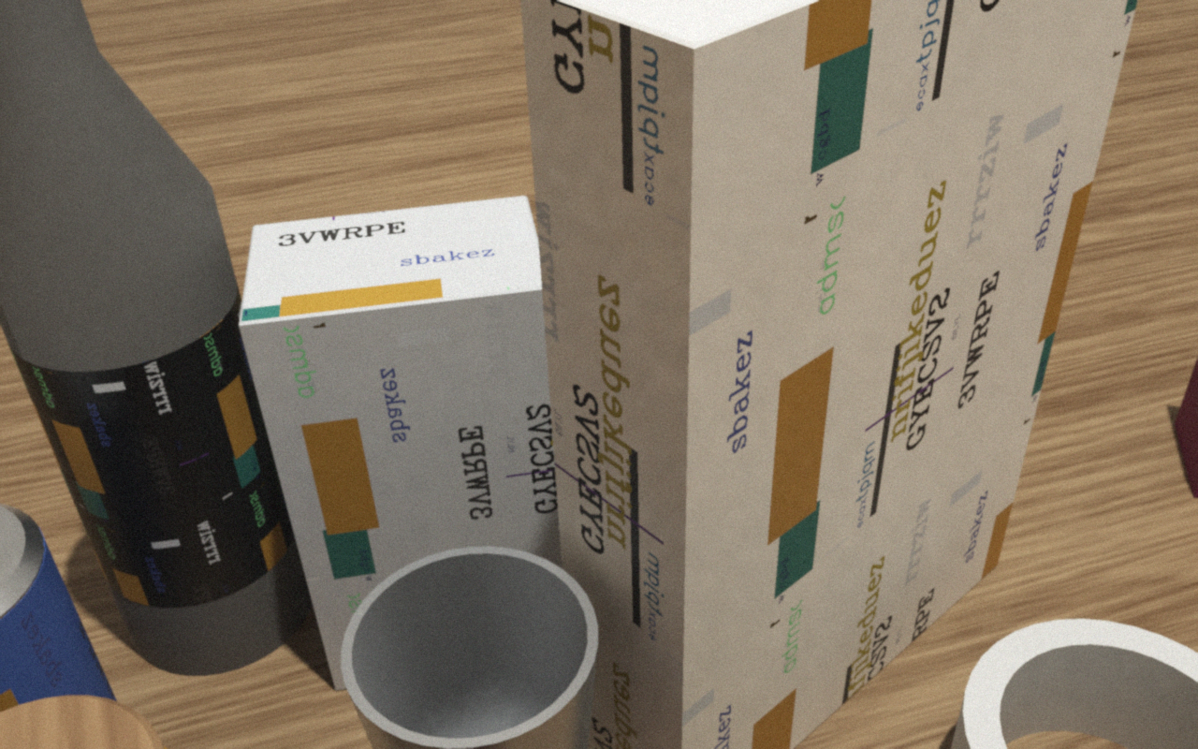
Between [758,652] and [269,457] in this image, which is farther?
[269,457]

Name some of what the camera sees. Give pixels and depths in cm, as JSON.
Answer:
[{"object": "box", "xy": [402, 390], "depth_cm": 36.8}]

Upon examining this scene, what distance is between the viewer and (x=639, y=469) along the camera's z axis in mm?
303

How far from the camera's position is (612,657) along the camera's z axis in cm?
36.4

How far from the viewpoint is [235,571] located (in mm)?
431

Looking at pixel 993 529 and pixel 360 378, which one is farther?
pixel 993 529

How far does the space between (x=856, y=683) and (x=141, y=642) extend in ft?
0.912

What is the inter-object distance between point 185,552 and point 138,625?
52mm

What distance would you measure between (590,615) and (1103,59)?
0.225 m

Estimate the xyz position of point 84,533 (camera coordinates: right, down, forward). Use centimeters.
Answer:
(-23.4, 7.2, 52.2)

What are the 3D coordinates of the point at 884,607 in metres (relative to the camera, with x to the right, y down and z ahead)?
(0.104, 0.085, 0.419)

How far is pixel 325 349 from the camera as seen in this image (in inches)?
13.94

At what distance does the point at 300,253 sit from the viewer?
37.6 cm

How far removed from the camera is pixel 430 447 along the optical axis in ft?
1.259

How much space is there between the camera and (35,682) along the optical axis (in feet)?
1.128

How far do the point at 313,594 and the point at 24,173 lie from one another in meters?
0.171

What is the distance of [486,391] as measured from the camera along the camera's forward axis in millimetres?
374

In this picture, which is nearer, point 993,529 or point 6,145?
point 6,145
